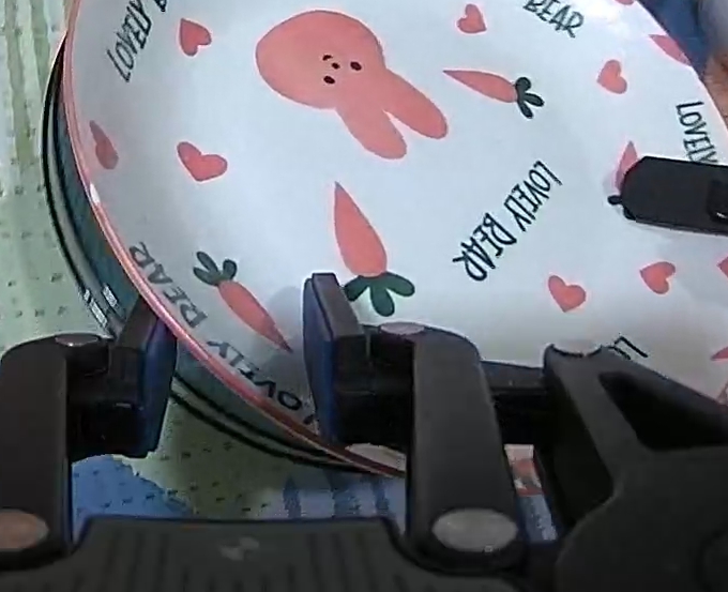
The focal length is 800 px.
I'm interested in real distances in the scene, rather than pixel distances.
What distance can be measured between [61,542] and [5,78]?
0.724 feet

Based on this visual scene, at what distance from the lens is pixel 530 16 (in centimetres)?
23.8

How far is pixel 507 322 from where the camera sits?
205 millimetres

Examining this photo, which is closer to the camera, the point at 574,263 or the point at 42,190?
the point at 574,263

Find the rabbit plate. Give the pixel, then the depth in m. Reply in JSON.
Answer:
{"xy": [397, 138], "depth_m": 0.209}

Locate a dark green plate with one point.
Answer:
(81,245)

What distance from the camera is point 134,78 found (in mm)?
167

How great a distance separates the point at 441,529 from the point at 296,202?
0.128m

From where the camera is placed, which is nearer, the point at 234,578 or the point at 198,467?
the point at 234,578

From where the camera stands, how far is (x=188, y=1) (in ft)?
0.607

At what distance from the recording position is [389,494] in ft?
0.835

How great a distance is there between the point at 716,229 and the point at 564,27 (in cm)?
8.6

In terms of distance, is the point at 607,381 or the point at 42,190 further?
the point at 42,190

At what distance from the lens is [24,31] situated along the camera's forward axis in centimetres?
24.8

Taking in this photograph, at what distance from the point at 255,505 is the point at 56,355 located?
15.2 centimetres

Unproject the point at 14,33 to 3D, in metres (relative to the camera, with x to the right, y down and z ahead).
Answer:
(-0.121, -0.088, 0.247)

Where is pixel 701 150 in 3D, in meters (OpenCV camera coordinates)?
(0.104, -0.039, 0.226)

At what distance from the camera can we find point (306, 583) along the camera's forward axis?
2.45 inches

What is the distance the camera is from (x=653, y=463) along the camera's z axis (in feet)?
0.255
